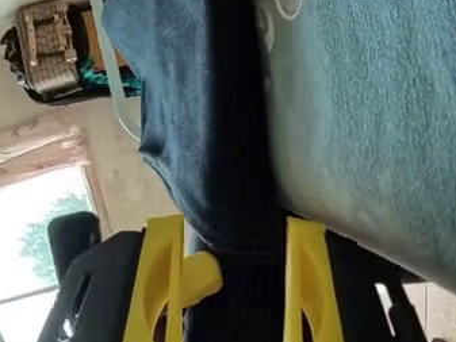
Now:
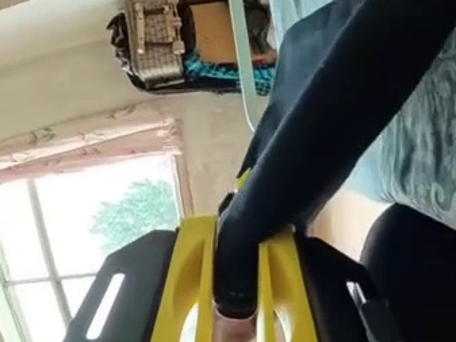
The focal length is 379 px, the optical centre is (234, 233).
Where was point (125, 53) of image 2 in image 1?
[19, 67]
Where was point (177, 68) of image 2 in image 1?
[73, 76]
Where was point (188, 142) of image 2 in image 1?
[95, 151]
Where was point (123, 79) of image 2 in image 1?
[21, 93]
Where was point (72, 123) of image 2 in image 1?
out of view
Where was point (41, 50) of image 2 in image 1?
out of view
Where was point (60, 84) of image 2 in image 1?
out of view
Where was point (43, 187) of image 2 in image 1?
out of view
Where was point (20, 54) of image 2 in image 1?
out of view
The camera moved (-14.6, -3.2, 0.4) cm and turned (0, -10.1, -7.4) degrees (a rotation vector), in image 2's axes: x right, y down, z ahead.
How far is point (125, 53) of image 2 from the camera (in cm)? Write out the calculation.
In image 1: (19, 67)
Lens distortion: too large to triangulate
Depth by eye ≈ 255.9 cm
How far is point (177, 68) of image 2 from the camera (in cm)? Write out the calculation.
In image 1: (73, 76)
Lens distortion: too large to triangulate
Depth by eye ≈ 262.5 cm
